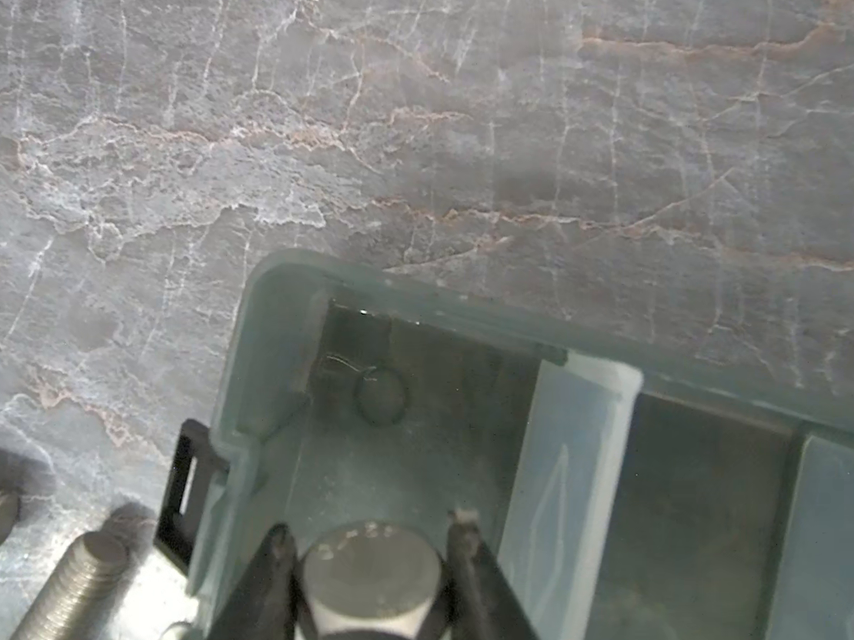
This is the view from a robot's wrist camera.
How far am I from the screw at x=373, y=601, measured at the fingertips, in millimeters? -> The screw at x=373, y=601 sits 21 mm from the gripper's fingertips.
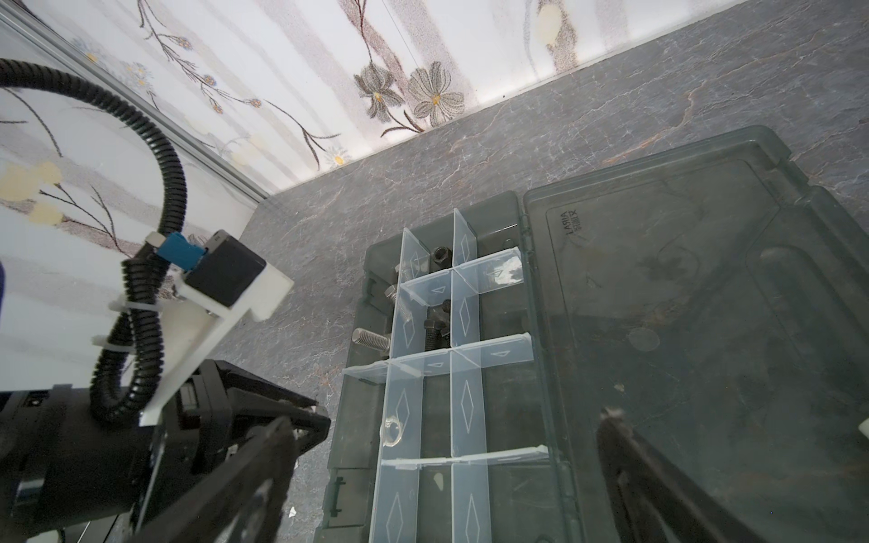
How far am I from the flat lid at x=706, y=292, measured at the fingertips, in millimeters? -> The flat lid at x=706, y=292 sits 237 mm from the gripper's fingertips.
